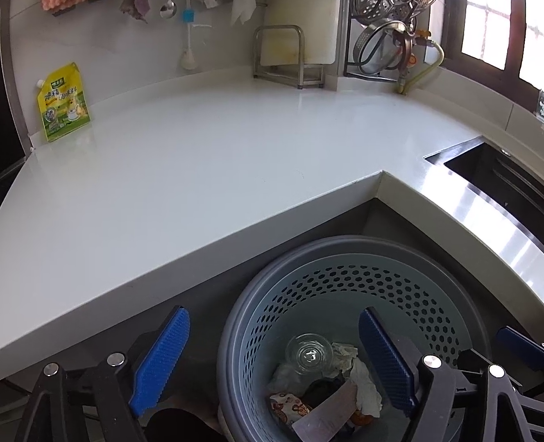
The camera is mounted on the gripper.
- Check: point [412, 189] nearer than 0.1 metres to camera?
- no
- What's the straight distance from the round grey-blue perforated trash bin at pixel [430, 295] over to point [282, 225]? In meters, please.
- approx. 0.203 metres
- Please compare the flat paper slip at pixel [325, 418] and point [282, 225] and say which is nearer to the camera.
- point [282, 225]
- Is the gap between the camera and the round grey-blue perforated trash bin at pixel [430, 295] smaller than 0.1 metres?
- no
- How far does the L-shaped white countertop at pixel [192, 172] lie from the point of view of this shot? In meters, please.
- approx. 0.240 metres
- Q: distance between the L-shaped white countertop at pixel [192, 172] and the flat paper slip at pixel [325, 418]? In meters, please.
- approx. 0.362 metres
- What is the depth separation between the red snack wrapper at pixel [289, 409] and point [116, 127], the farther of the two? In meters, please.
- approx. 0.110 metres
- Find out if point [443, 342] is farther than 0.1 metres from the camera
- yes
